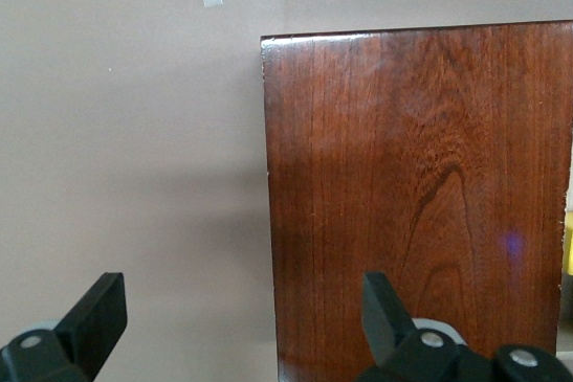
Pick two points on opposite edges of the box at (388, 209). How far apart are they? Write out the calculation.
True size ≈ 25.2 cm
Opposite edges: (270, 216), (565, 201)
Size in the image = √((565 − 270)² + (216 − 201)²) = 295 px
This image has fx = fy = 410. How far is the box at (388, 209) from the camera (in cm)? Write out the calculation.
Depth = focal length × true size ÷ size in the image = 410 × 25.2 ÷ 295 = 35.0 cm
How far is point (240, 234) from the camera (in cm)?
57.6
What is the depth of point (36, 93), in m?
0.55
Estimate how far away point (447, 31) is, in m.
0.32
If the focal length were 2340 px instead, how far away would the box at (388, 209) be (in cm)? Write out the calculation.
Depth = focal length × true size ÷ size in the image = 2340 × 25.2 ÷ 295 = 199.9 cm
